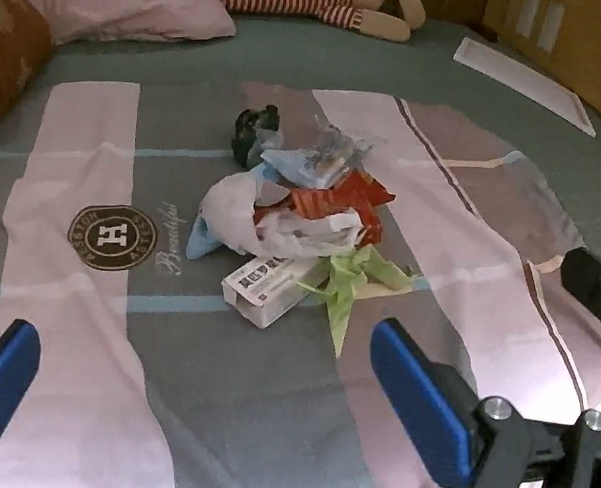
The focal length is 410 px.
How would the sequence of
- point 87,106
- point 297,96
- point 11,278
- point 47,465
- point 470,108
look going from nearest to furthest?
point 47,465 < point 11,278 < point 87,106 < point 297,96 < point 470,108

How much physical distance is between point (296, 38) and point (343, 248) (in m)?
0.68

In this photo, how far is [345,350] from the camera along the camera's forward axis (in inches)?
12.34

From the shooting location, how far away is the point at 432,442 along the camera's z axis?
0.08 metres

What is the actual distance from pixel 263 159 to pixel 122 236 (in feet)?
0.58

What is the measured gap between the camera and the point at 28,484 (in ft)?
0.58

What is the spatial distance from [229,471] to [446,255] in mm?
303

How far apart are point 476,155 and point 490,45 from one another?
104.1 centimetres

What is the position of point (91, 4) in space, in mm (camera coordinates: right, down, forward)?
(-369, -450, 592)

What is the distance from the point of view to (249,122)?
43.7cm

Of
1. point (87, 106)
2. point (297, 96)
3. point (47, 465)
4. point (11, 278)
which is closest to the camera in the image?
point (47, 465)

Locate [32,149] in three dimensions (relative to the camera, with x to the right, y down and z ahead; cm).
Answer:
(-30.2, -10.7, 38.2)

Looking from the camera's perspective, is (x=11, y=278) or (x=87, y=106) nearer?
(x=11, y=278)

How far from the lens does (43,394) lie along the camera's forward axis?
22.0 centimetres

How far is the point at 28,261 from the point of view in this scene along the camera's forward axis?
28.5 cm

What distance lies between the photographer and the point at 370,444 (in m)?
0.26

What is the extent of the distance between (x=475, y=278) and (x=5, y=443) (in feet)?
1.42

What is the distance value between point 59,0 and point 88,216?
0.54 metres

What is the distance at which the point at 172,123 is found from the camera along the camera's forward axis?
0.48 m

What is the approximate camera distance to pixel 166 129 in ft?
1.53

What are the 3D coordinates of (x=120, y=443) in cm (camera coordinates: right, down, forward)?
(-10.5, 12.9, 21.8)

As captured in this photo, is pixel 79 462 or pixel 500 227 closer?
pixel 79 462

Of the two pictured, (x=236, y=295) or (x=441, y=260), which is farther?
(x=441, y=260)
